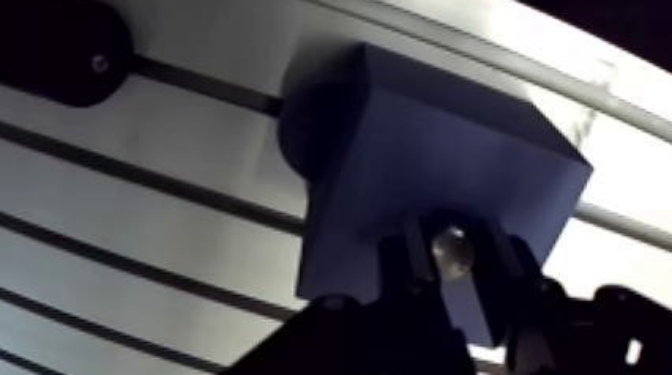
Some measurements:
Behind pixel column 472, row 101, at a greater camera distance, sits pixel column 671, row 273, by 7.9 cm.
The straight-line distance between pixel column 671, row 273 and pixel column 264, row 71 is 22.3 cm.
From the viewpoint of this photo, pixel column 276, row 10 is 22.7 cm away.
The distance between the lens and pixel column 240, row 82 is 24.0 cm.
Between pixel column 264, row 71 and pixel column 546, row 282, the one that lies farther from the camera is pixel column 264, row 71.
